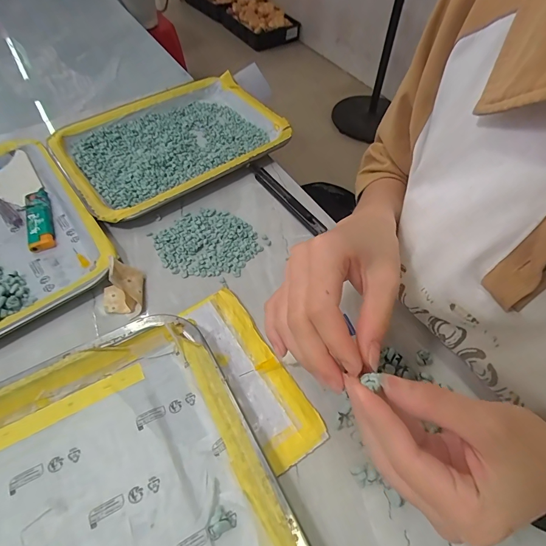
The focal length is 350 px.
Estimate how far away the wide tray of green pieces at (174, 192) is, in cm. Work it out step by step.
Endpoints: (70, 183), (257, 99)
Real size ≈ 26.0 cm
Size in the image = √((257 - 70)² + (183 - 99)²) = 205 px
Distance = focal length · real size / size in the image = 350 · 26.0 / 205 = 44.4 cm
